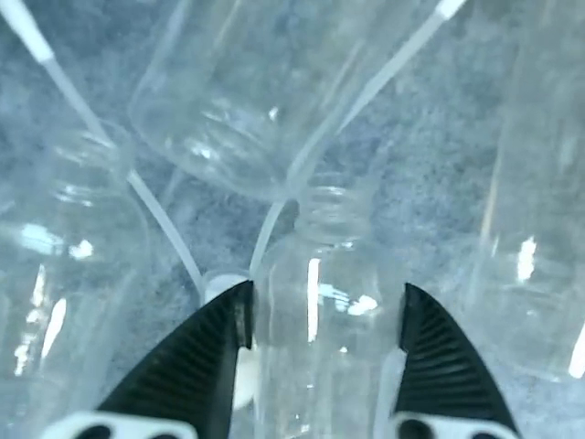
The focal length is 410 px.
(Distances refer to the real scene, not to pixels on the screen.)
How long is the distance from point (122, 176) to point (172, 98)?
0.028 meters

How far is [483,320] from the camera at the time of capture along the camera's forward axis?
5.27 inches

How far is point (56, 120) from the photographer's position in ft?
0.363

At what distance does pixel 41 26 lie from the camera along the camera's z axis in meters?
0.101

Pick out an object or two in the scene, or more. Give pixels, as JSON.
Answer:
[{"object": "uncapped bottle", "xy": [320, 265]}]

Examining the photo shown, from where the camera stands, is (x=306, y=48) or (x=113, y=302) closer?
(x=306, y=48)

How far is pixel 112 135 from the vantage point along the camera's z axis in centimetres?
11.2

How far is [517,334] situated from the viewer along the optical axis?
0.136 metres

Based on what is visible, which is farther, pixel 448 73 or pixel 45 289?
pixel 45 289

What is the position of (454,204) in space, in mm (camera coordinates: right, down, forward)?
(43, -4, 118)

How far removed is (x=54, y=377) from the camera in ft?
0.492

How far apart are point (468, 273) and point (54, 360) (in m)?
0.144

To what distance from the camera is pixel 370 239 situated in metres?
0.119

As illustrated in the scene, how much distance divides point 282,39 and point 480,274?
0.089 metres

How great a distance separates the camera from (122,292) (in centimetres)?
13.3

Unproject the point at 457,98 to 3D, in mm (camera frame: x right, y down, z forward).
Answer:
(40, -31, 106)

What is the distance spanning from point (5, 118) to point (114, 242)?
0.044 meters

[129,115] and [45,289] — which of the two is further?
[45,289]
